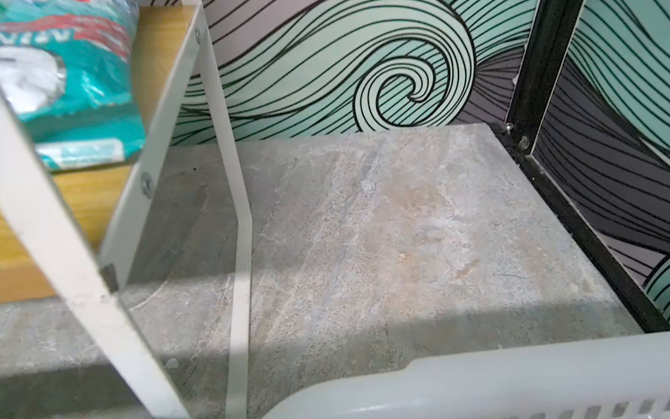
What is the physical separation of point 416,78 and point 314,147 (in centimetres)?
14.5

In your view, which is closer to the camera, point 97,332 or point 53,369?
point 97,332

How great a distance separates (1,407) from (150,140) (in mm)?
210

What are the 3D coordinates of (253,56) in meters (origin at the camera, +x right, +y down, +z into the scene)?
(-0.085, -0.151, 0.440)

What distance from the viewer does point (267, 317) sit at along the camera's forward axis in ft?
0.920

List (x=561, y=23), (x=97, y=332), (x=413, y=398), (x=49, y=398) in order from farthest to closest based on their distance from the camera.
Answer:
(x=561, y=23)
(x=49, y=398)
(x=413, y=398)
(x=97, y=332)

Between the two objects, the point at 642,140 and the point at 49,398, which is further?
the point at 642,140

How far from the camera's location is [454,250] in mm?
325

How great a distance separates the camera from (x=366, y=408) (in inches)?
5.07

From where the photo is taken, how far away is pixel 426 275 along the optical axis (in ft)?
1.003

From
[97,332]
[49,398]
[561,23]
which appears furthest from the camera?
[561,23]

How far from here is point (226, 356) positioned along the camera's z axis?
0.849 ft

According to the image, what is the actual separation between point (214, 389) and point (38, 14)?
19.4 cm

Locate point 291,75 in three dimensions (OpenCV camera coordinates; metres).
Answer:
(-0.046, -0.136, 0.454)

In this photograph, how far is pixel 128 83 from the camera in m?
0.139

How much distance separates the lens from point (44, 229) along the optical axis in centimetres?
8.6

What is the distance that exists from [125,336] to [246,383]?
15.2cm

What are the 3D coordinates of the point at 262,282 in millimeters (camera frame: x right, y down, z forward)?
(-53, 52, 303)

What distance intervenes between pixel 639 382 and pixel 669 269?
257 mm

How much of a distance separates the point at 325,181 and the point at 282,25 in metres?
0.160

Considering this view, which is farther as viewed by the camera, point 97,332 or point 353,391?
point 353,391

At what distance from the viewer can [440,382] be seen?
0.438 feet

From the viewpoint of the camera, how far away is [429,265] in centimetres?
31.4
